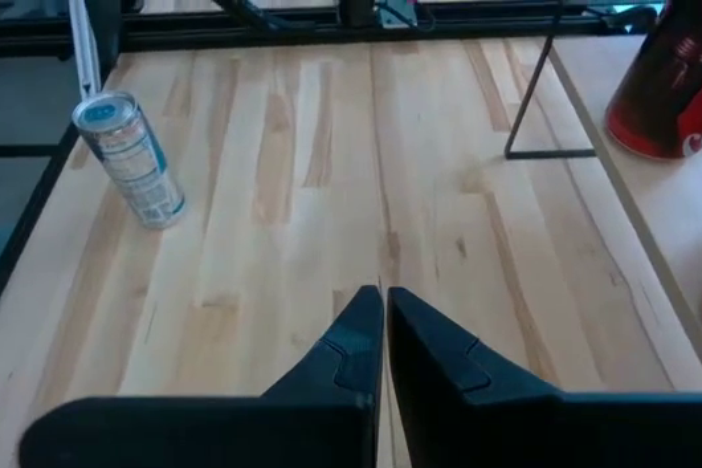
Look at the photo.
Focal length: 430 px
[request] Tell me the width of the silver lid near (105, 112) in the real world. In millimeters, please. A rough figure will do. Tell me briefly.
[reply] Roughly 53 mm.
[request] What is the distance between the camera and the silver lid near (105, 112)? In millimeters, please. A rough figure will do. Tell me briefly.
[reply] Roughly 355 mm from the viewpoint.
